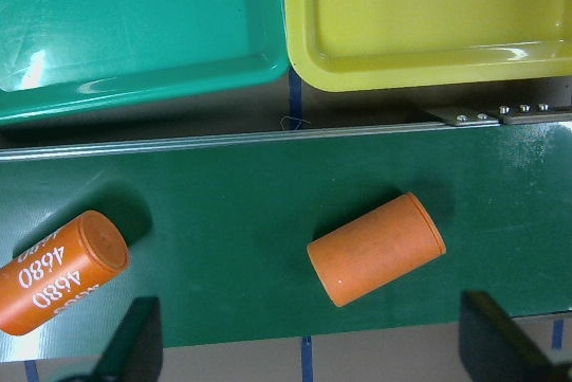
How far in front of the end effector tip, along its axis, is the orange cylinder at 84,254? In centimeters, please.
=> 13.9 centimetres from the fingertips.
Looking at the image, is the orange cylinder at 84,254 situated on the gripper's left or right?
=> Confirmed: left.
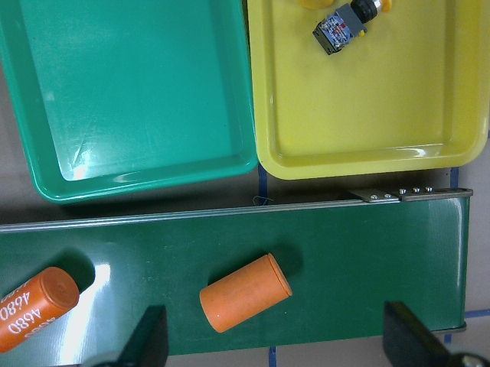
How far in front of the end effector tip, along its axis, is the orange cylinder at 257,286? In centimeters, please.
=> 17.7 centimetres from the fingertips.
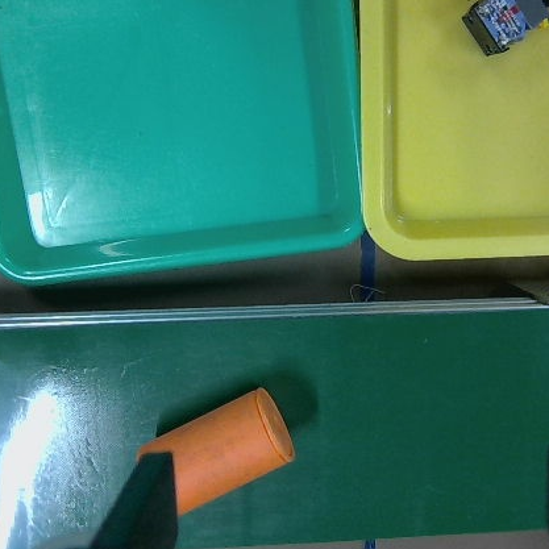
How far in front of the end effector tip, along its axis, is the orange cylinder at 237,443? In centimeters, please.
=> 18.4 centimetres from the fingertips.
